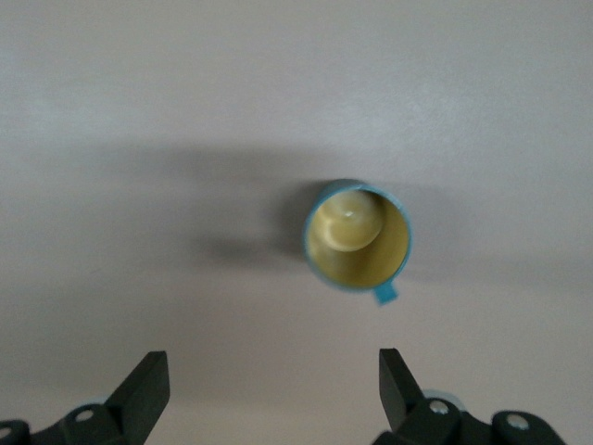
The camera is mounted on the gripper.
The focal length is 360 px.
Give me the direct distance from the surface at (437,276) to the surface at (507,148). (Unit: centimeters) 14.1 centimetres or so.
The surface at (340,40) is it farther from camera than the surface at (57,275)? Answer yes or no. No.
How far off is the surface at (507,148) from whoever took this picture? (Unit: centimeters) It's about 33.9 centimetres away.
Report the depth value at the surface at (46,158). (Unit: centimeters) It's about 36.9 centimetres away.
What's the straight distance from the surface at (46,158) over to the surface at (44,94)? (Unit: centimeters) My estimate is 6.3 centimetres.
